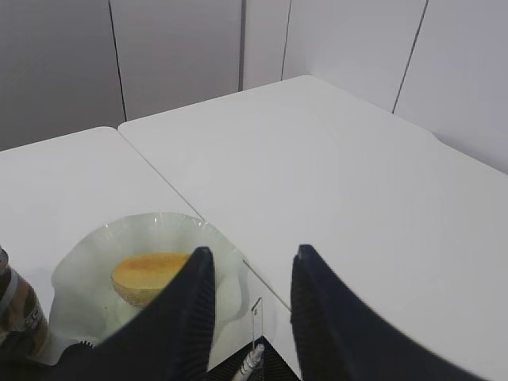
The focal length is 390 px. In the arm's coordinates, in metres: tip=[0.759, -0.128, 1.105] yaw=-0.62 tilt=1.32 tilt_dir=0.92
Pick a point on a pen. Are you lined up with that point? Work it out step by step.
Pen: pixel (250, 361)
Going straight down, the gripper lands: below the image
Offset right in the image ≈ 0.026 m
Offset up in the image ≈ 0.072 m
Image right, in the arm's axes = (cos(yaw), sin(yaw)) = (cos(-0.62), sin(-0.62)) = (0.814, -0.581)
Image up, in the arm's axes = (-sin(yaw), cos(yaw)) = (0.581, 0.814)
Move = offset right * image right + offset up * image up = 0.026 * (0.814, -0.581) + 0.072 * (0.581, 0.814) = (0.063, 0.044) m
New position = tip + move = (0.759, -0.128) + (0.063, 0.044) = (0.822, -0.084) m
Distance to move = sqrt(0.063^2 + 0.044^2) = 0.077 m
Lined up (within 0.02 m)? 0.077 >= 0.02, so no
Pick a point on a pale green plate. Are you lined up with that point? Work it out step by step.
Pale green plate: pixel (87, 262)
Going straight down, the gripper lands: below the image
Offset right in the image ≈ -0.164 m
Offset up in the image ≈ 0.238 m
Image right, in the arm's axes = (cos(yaw), sin(yaw)) = (cos(-0.62), sin(-0.62)) = (0.814, -0.581)
Image up, in the arm's axes = (-sin(yaw), cos(yaw)) = (0.581, 0.814)
Move = offset right * image right + offset up * image up = -0.164 * (0.814, -0.581) + 0.238 * (0.581, 0.814) = (0.005, 0.289) m
New position = tip + move = (0.759, -0.128) + (0.005, 0.289) = (0.764, 0.161) m
Distance to move = sqrt(0.005^2 + 0.289^2) = 0.289 m
Lined up (within 0.02 m)? 0.289 >= 0.02, so no
